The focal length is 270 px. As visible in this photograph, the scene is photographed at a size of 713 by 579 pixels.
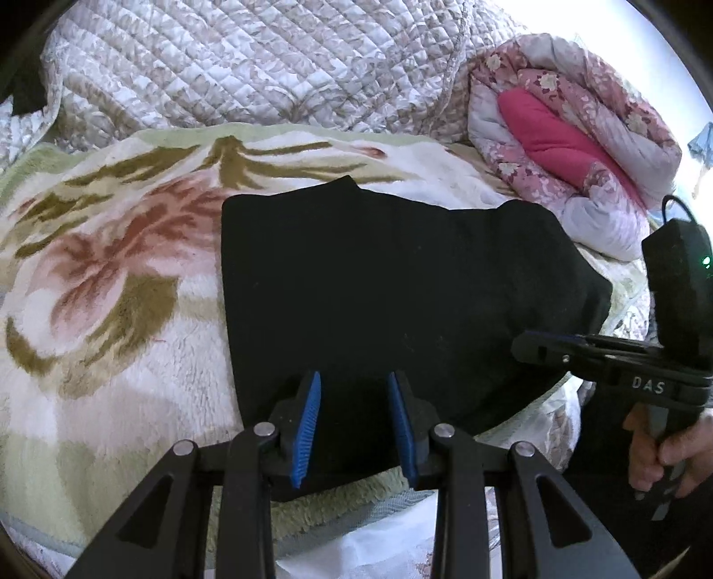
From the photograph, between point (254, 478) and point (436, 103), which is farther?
point (436, 103)

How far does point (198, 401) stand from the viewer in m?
0.110

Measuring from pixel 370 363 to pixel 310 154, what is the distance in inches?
10.68

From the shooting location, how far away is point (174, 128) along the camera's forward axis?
28.8 cm

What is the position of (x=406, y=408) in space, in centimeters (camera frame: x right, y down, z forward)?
(2.0, 3.6, 9.0)

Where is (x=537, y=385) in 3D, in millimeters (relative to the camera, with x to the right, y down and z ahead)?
(129, 55, 151)

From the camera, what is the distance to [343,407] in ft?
0.402

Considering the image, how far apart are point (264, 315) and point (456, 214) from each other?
22.0cm

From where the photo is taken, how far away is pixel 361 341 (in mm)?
146

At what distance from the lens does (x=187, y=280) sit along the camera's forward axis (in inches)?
5.86

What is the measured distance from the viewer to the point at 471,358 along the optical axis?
0.155m

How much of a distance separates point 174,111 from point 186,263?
0.364 meters

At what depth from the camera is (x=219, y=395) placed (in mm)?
115

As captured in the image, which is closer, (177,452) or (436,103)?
(177,452)

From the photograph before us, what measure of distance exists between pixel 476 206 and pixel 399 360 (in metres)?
0.272

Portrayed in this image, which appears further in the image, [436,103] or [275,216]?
[436,103]

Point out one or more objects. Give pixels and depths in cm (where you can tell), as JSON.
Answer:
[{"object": "black fabric pants", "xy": [392, 290], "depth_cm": 17.3}, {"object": "fluffy floral blanket", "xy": [112, 276]}]

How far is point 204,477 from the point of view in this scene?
0.061 m
